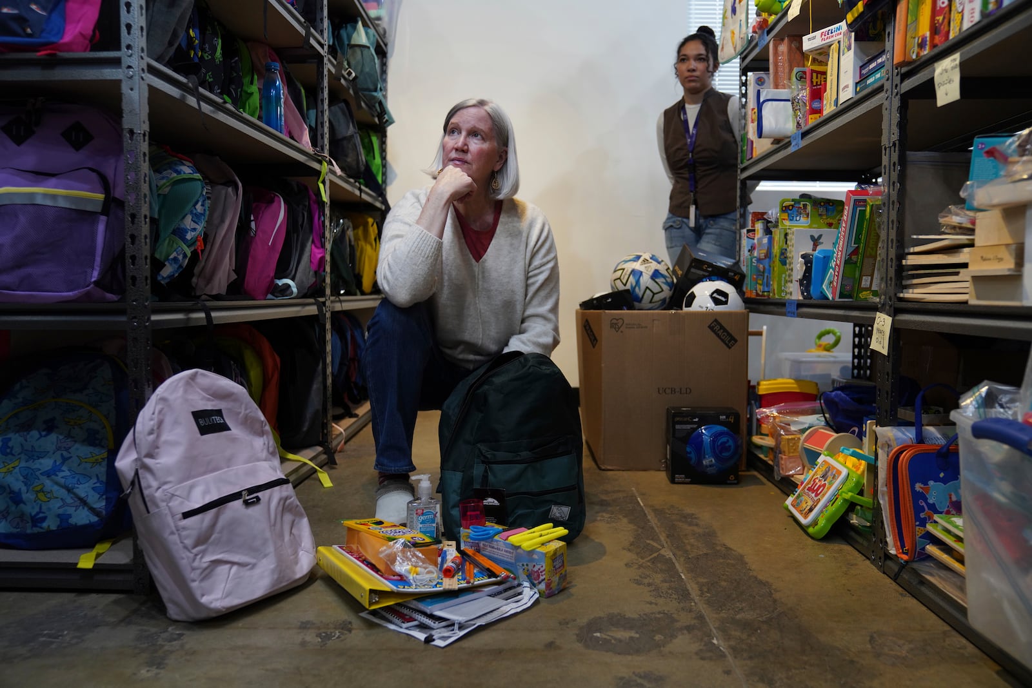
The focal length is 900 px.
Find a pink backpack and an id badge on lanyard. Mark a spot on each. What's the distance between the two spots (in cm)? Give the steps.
Pink backpack: pixel (211, 500), depth ≈ 161.6 cm
Id badge on lanyard: pixel (691, 160), depth ≈ 340.8 cm
Offset in the image plane ≈ 155.9 cm
Depth offset = 340.8 - 161.6 = 179.2 cm
Total distance = sqrt(offset in the image plane^2 + depth offset^2) = sqrt(155.9^2 + 179.2^2) = 237.5 cm
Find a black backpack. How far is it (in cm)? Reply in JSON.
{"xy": [514, 445], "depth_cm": 189.5}
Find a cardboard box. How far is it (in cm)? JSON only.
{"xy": [655, 376], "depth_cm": 263.7}
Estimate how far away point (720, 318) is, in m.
2.62
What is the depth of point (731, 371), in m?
2.63
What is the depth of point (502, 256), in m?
2.23
